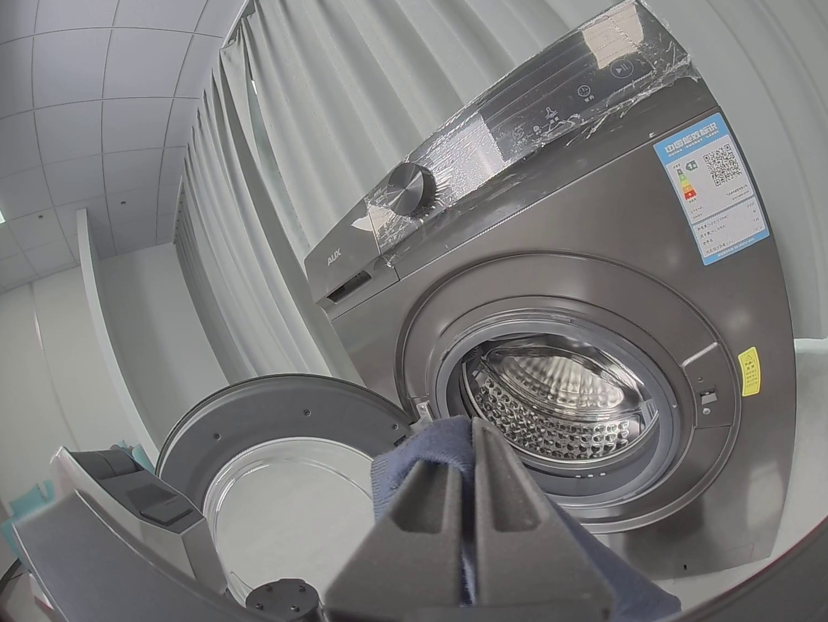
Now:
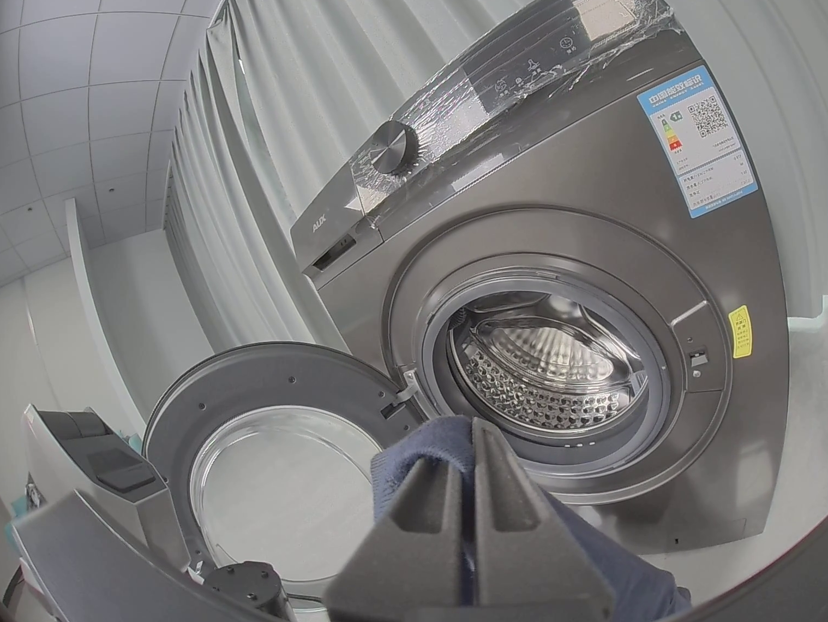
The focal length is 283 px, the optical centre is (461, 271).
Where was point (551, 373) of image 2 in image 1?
[561, 400]
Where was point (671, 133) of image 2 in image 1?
[686, 182]
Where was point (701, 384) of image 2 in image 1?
[710, 420]
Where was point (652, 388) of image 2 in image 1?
[663, 422]
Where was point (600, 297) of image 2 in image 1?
[612, 340]
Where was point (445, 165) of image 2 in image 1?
[462, 210]
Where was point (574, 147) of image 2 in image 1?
[590, 195]
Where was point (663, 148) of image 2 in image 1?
[678, 197]
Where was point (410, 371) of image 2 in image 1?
[423, 403]
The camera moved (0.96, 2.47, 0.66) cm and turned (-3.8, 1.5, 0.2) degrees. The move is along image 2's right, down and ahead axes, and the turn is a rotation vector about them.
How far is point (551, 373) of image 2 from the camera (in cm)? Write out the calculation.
Match in image 1: (561, 400)
Lens distortion: too large to triangulate
Depth ≈ 62.5 cm
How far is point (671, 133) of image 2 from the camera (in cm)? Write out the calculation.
Match in image 1: (686, 182)
Lens distortion: too large to triangulate
Depth ≈ 18.1 cm
